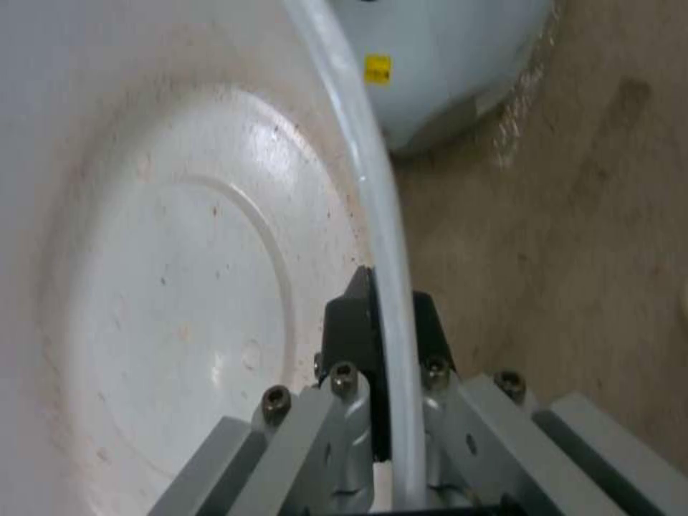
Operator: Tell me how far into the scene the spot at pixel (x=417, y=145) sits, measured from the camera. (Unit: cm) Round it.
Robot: From the lens, the spot at pixel (x=417, y=145) is about 63 cm away.
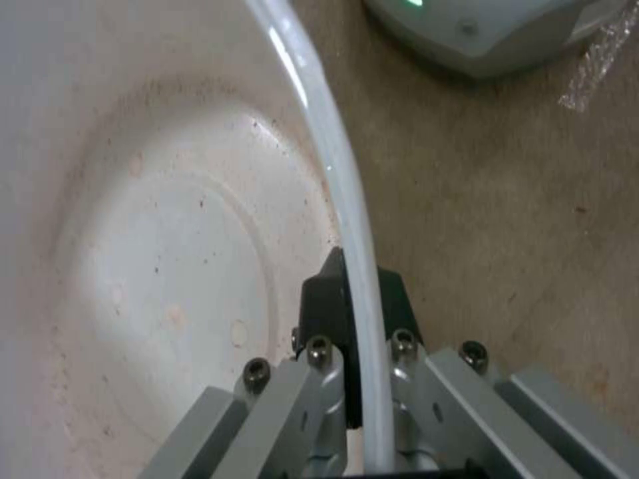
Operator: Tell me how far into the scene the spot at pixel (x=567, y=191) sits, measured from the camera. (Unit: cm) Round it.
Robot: From the lens, the spot at pixel (x=567, y=191) is about 58 cm away.
